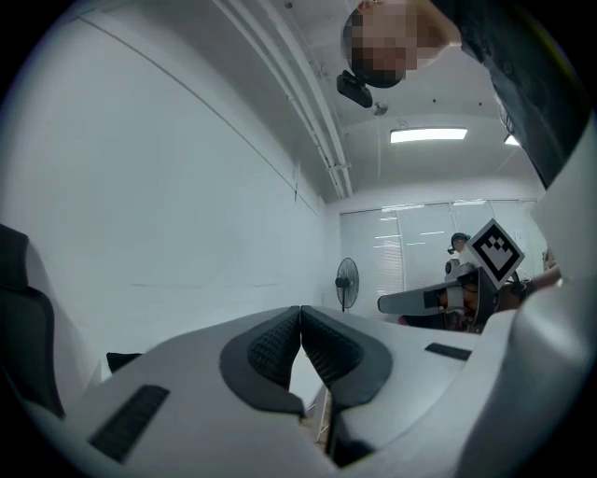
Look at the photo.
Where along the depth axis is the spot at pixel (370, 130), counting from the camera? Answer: 189.7 centimetres
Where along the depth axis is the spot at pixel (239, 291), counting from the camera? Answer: 82.1 centimetres
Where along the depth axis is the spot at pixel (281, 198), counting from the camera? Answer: 134.7 centimetres
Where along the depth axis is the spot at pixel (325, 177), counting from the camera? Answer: 289.1 centimetres
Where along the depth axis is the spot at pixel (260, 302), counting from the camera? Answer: 97.6 centimetres
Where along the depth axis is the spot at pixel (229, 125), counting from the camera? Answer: 79.3 centimetres
